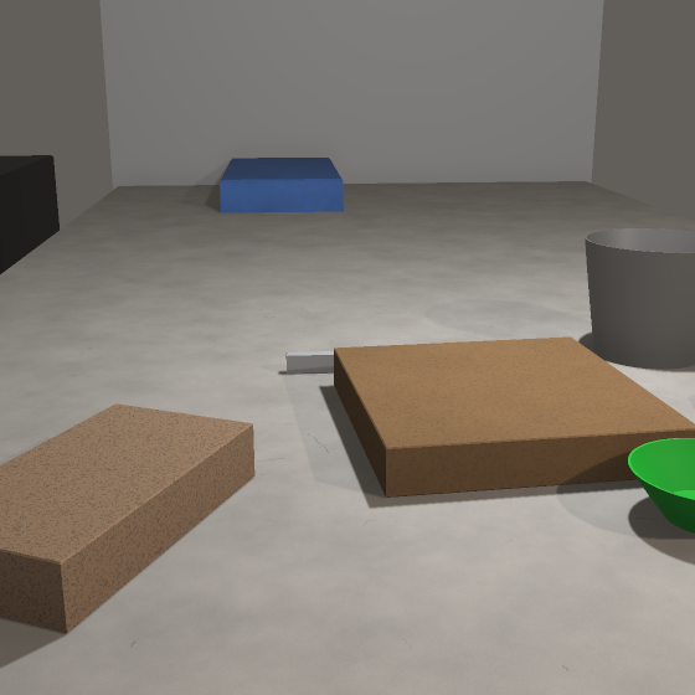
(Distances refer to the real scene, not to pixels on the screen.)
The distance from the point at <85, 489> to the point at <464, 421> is 0.222 meters.
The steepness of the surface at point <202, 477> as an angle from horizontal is 90°.
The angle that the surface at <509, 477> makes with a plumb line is 0°.
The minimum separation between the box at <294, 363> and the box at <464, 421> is 0.030 meters.
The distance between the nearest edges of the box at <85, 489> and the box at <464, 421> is 0.070 meters.
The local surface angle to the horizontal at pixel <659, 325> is 82°.
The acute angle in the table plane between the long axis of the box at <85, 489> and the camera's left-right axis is 68°.
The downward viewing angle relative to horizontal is 16°.
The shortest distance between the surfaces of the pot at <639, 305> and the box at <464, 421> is 0.046 meters.
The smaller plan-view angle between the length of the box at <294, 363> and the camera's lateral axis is 5°.
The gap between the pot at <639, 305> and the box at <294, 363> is 0.204 meters.
